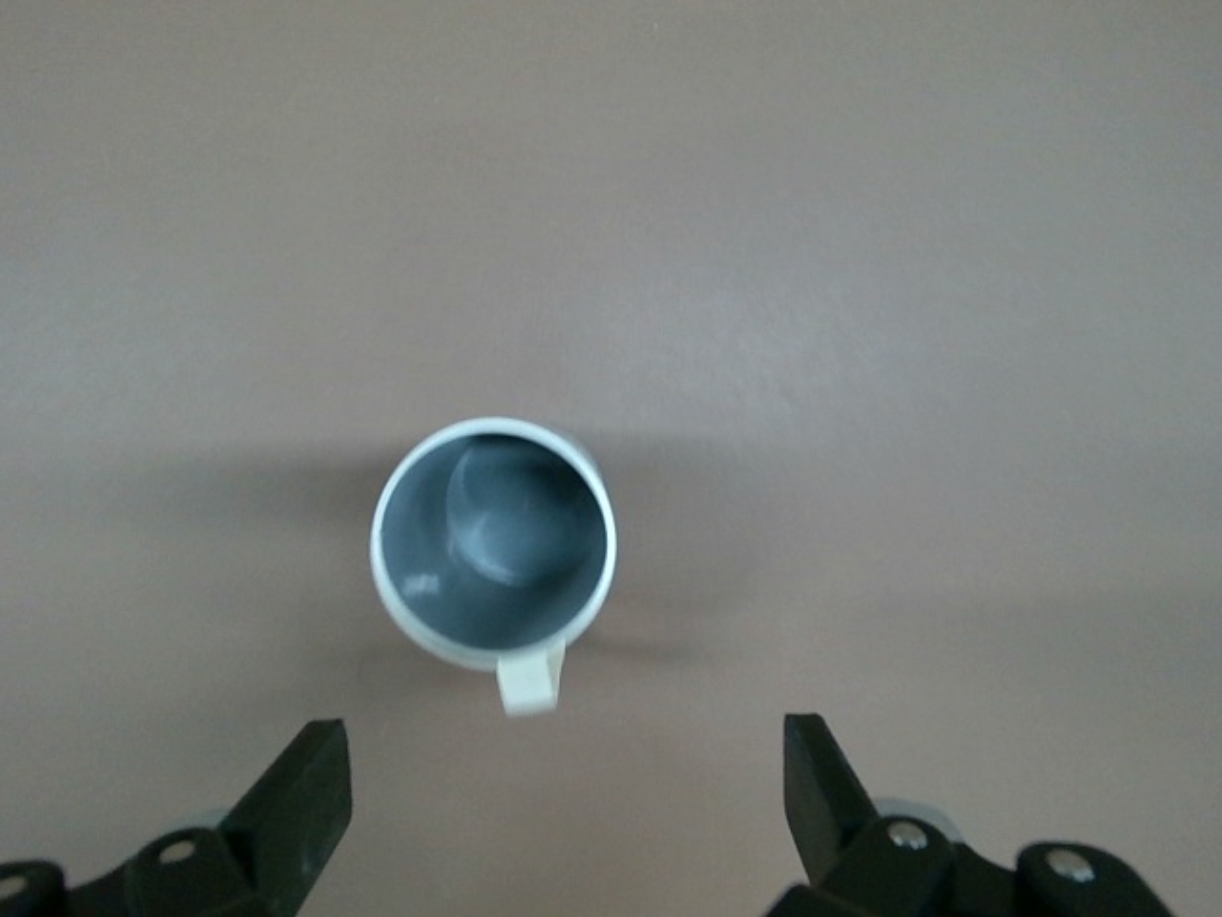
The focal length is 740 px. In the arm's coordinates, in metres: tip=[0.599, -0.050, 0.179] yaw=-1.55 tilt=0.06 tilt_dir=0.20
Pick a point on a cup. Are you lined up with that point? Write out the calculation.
Cup: pixel (493, 524)
Going straight down, the gripper lands at: (584, 625)
Error right in the image: about -0.045 m
Error up in the image: about 0.023 m
Image right, in the arm's axes = (cos(yaw), sin(yaw)) = (cos(-1.55), sin(-1.55)) = (0.021, -1.000)
Image up, in the arm's axes = (-sin(yaw), cos(yaw)) = (1.000, 0.021)
Move = error right * image right + error up * image up = -0.045 * (0.021, -1.000) + 0.023 * (1.000, 0.021) = (0.022, 0.045) m
Goal = tip + move = (0.599, -0.050) + (0.022, 0.045) = (0.621, -0.005) m
Length of the move = sqrt(0.022^2 + 0.045^2) = 0.050 m
Lined up (within 0.02 m)? 0.050 >= 0.02, so no
